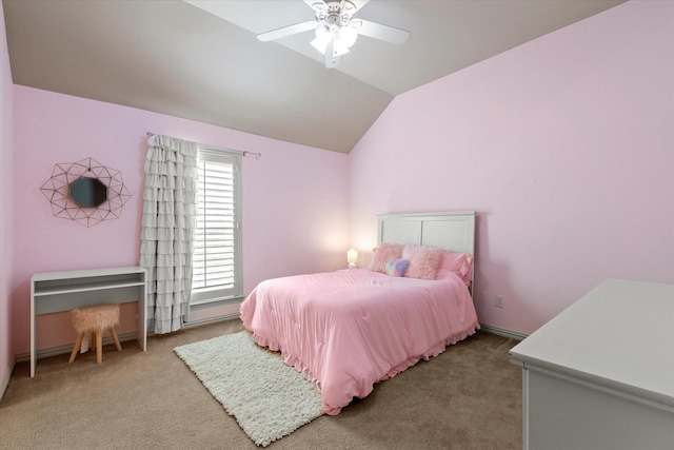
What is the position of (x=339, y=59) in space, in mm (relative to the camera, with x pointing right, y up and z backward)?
(21, 1312, -2381)

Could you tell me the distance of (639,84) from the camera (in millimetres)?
2469

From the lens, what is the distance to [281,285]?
2.89 m

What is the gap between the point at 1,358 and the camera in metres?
2.12

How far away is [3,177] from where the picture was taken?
85.1 inches

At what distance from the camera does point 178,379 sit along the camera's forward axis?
239 cm

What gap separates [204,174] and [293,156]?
1344mm

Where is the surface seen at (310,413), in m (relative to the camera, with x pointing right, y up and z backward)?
(-0.17, -1.20, -1.92)

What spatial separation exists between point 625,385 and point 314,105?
3996 mm

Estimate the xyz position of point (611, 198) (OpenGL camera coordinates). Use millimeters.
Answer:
(2379, 228, -2602)

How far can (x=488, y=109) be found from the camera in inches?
133

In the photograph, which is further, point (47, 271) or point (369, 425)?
point (47, 271)

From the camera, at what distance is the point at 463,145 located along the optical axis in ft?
11.8

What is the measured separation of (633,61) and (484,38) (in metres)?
1.21

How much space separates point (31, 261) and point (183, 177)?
4.99 ft

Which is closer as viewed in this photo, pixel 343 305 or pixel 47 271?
pixel 343 305

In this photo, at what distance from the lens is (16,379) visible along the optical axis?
93.0 inches

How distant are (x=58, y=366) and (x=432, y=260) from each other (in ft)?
11.9

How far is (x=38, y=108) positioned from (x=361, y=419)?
3808 millimetres

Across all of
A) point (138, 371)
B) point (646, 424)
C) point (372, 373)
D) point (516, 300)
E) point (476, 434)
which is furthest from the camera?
point (516, 300)

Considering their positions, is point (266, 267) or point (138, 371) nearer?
point (138, 371)

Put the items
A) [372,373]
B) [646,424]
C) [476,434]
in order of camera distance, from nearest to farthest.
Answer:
[646,424] → [476,434] → [372,373]

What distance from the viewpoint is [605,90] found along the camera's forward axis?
2.63 meters
